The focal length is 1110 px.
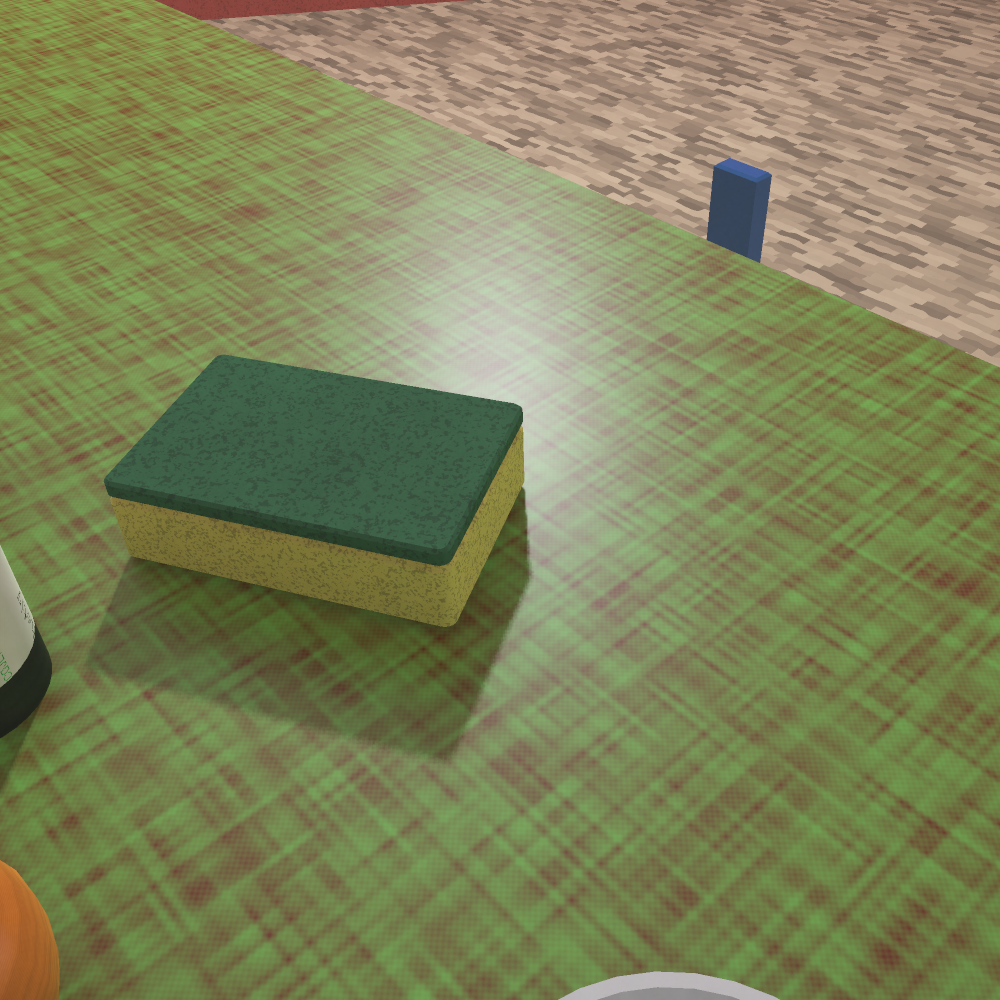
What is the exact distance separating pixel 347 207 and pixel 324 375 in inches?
7.07

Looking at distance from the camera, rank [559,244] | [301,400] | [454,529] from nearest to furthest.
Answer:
[454,529] < [301,400] < [559,244]

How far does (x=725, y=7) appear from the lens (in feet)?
8.870

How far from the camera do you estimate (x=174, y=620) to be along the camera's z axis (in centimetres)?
30.9

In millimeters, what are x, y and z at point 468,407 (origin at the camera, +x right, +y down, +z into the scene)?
(-9, -27, 329)

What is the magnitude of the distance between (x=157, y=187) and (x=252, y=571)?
28.1 cm

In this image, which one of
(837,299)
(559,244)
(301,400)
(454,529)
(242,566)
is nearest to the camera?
(454,529)

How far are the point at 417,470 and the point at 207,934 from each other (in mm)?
129

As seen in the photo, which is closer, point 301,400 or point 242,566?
point 242,566

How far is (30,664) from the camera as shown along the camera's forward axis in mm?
282

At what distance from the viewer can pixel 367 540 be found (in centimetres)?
28.8

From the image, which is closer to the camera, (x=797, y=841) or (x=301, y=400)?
(x=797, y=841)

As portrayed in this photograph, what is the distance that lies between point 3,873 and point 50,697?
0.293 ft

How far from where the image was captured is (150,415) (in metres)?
0.383

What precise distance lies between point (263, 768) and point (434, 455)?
9.7 cm

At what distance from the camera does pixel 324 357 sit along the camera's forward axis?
40.6cm

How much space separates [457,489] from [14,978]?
0.156 metres

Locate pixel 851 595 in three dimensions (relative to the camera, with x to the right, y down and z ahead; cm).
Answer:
(9.8, 2.7, 30.7)

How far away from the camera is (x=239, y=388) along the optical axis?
0.340 m

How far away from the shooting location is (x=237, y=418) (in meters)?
0.328

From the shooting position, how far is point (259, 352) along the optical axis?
1.346 ft

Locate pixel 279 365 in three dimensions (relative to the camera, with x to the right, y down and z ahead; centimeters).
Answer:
(-7.0, -4.2, 34.9)

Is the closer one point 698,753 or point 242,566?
point 698,753
